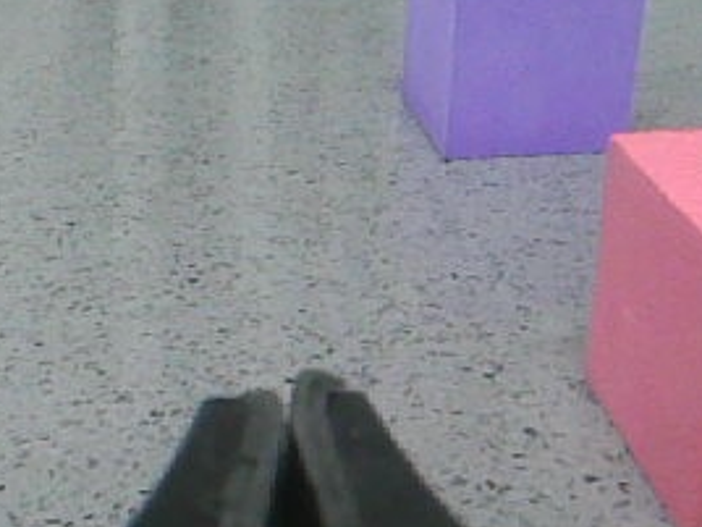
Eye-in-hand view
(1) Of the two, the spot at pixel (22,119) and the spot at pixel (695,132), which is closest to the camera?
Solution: The spot at pixel (695,132).
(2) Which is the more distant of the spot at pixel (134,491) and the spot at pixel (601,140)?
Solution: The spot at pixel (601,140).
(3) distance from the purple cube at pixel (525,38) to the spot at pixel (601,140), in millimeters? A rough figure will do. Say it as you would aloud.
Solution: Forty-five millimetres.
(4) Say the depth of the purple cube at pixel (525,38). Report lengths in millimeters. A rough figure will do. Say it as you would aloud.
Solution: Three hundred ninety-three millimetres.
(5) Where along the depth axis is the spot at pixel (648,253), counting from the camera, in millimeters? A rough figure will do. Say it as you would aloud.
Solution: Two hundred fifty-four millimetres.
